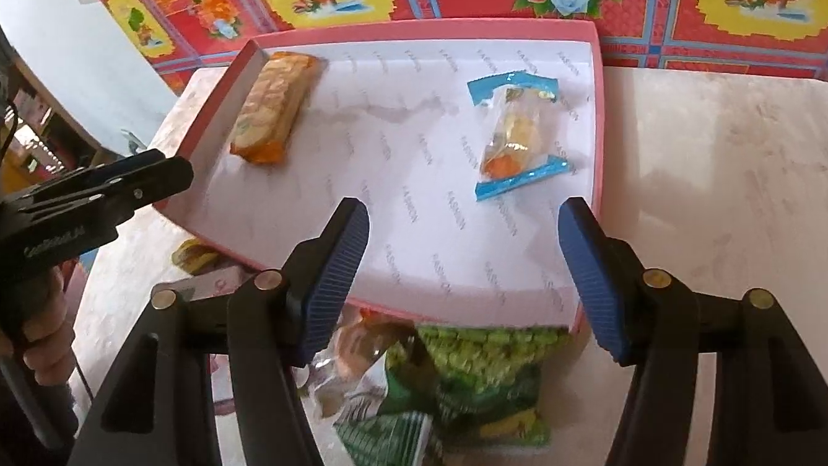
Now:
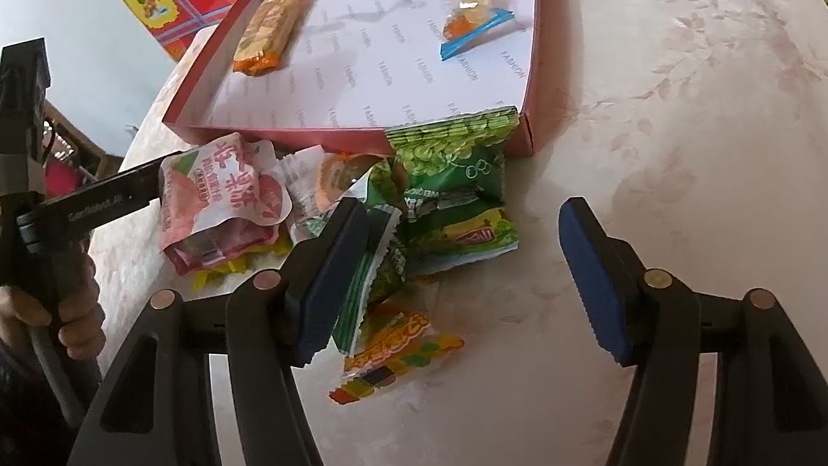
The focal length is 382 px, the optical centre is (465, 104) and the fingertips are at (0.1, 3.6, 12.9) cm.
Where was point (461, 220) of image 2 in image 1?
[495, 419]
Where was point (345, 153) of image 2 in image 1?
[366, 314]
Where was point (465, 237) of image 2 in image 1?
[498, 438]
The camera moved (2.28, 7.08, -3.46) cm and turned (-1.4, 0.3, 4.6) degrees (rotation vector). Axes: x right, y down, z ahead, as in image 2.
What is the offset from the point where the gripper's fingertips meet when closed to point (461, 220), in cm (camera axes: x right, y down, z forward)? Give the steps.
Match in image 1: (495, 419)
Lens distortion: too large to triangulate
Depth: about 14.5 cm
Right of the camera = (x - centre x) * depth / focal length = (461 - 465) * 14.5 / 382 = -0.2 cm
Down from the camera = (y - centre y) * depth / focal length = (220 - 104) * 14.5 / 382 = 4.4 cm
Offset = (right, down, depth) - fingertips = (-0.2, 4.4, 14.5) - (0.1, 3.6, 12.9) = (-0.3, 0.8, 1.6) cm
If I closed now, would that point be between the fingertips? maybe
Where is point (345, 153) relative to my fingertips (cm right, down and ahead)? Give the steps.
Match in image 1: (366, 314)
Lens distortion: too large to triangulate
Depth: about 19.0 cm
Right of the camera: about -6.2 cm
Down from the camera: about 2.6 cm
Offset = (right, down, depth) - fingertips = (-6.2, 2.6, 19.0) - (0.1, 3.6, 12.9) = (-6.3, -1.0, 6.1) cm
If I closed now, would that point be between the fingertips? no
